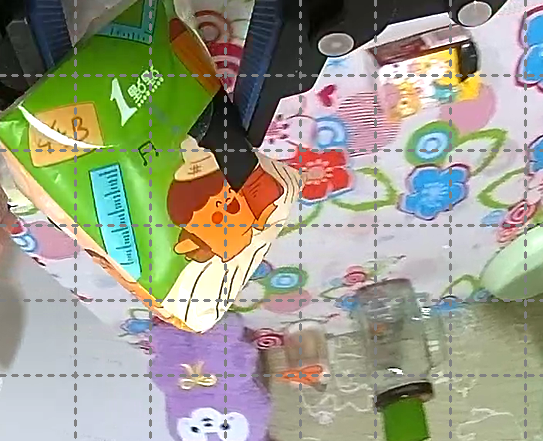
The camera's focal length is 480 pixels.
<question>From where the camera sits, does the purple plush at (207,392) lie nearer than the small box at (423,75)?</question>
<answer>no</answer>
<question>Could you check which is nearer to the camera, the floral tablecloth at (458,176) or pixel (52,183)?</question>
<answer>Between the floral tablecloth at (458,176) and pixel (52,183), the one closer to the camera is pixel (52,183).</answer>
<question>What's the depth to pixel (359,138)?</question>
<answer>Pixel (359,138) has a depth from the camera of 35.6 cm.</answer>
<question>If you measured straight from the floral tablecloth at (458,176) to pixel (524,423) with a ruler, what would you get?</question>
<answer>The actual distance between the floral tablecloth at (458,176) and pixel (524,423) is close to 37.5 cm.</answer>
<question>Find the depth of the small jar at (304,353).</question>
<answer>The small jar at (304,353) appears at a camera distance of 57.4 cm.</answer>
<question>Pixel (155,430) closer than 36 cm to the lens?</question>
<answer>no</answer>
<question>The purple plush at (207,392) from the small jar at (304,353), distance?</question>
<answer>The real-world distance between the purple plush at (207,392) and the small jar at (304,353) is approximately 12.9 cm.</answer>
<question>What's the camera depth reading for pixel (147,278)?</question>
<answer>The camera is separated from pixel (147,278) by 10.0 cm.</answer>
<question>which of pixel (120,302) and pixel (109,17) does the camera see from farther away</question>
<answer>When pixel (120,302) and pixel (109,17) are compared by camera distance, the farther is pixel (120,302).</answer>
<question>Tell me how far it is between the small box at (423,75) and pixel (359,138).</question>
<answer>As the crow flies, the small box at (423,75) to pixel (359,138) is 8.4 cm.</answer>
